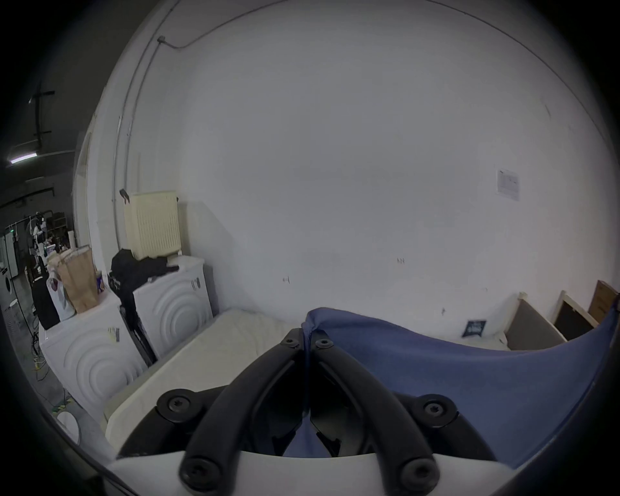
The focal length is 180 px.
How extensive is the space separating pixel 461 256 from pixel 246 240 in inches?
49.78

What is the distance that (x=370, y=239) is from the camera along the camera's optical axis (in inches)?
35.35

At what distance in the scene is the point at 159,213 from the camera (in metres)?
0.94

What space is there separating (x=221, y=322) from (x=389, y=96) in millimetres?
1598

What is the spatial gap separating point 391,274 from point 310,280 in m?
0.45

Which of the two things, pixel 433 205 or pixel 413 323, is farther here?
pixel 413 323

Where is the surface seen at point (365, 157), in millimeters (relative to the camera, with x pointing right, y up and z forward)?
(269, 449, 806)

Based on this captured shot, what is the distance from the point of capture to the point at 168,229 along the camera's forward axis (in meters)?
1.04

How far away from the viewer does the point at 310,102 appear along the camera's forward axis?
793mm

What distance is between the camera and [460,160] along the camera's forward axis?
655 millimetres

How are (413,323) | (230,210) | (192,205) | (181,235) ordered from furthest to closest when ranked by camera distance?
(181,235), (192,205), (230,210), (413,323)

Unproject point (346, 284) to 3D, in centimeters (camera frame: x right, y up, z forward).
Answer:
(20.1, -19.7, 98.9)

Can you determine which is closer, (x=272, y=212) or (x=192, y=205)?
(x=272, y=212)

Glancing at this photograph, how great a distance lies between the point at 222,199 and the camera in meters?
1.10

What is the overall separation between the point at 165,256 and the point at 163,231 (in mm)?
180

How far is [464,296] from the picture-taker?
0.80 metres

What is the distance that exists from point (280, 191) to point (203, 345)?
0.94 metres

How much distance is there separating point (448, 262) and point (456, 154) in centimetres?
57.1

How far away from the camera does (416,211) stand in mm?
800

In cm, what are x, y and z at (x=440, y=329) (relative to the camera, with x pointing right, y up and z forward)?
(80.9, -50.2, 88.0)

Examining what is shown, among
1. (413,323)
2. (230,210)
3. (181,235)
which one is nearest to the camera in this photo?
(413,323)

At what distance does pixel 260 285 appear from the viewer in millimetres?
1164

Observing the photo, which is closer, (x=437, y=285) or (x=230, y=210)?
(x=437, y=285)
